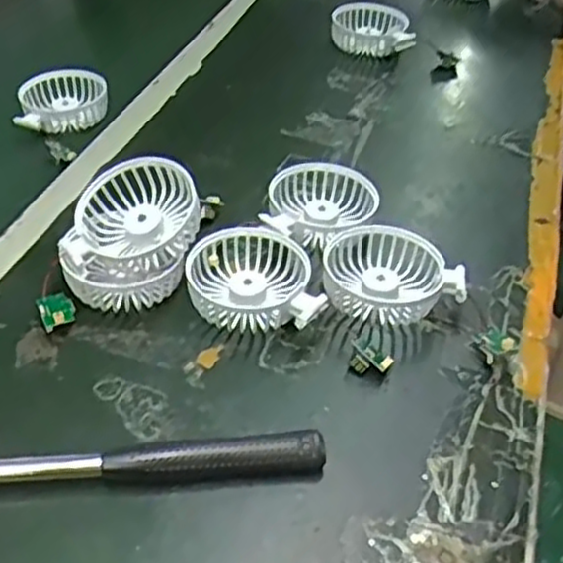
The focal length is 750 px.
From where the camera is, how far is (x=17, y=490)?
0.430 meters

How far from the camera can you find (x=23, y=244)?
23.82 inches

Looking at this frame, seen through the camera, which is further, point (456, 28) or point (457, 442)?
point (456, 28)

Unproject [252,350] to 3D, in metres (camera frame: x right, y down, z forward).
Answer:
(-0.021, 0.049, 0.531)

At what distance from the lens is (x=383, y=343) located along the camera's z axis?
1.781 feet

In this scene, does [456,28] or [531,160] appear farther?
[456,28]

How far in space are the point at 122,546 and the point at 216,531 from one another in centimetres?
5.2

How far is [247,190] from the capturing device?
26.58 inches

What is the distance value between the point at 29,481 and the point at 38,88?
0.488 metres

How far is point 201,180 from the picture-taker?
690 millimetres

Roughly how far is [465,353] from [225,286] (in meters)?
0.181

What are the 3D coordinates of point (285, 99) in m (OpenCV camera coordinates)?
(0.005, -0.194, 0.802)

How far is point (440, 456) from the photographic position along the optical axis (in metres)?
0.470

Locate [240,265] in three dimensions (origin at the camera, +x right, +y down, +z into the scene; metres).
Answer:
(-0.032, -0.013, 0.588)

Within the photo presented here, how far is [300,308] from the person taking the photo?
20.60 inches

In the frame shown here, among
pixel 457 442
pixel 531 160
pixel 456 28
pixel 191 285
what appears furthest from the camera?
pixel 456 28

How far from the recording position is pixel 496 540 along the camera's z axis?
1.404 feet

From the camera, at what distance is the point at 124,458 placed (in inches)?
17.07

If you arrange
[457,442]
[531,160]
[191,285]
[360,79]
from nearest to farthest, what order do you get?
[457,442] < [191,285] < [531,160] < [360,79]

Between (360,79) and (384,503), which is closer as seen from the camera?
(384,503)

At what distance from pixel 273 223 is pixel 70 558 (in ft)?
0.955

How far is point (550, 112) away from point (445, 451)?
0.499 meters

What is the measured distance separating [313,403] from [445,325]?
131 millimetres
